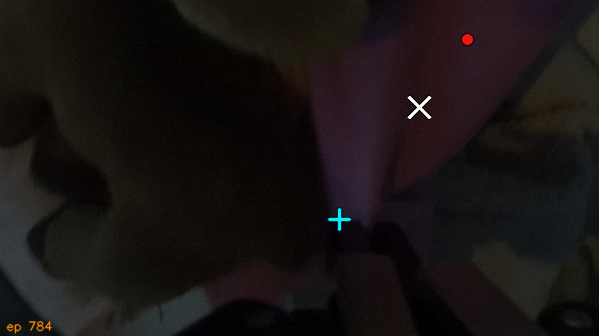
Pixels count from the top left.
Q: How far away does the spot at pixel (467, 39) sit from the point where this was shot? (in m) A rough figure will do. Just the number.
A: 0.16
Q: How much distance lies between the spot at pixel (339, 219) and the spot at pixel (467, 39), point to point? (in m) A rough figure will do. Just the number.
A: 0.05
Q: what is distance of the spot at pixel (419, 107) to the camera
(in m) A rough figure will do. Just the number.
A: 0.16
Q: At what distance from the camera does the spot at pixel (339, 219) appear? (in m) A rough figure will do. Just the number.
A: 0.16
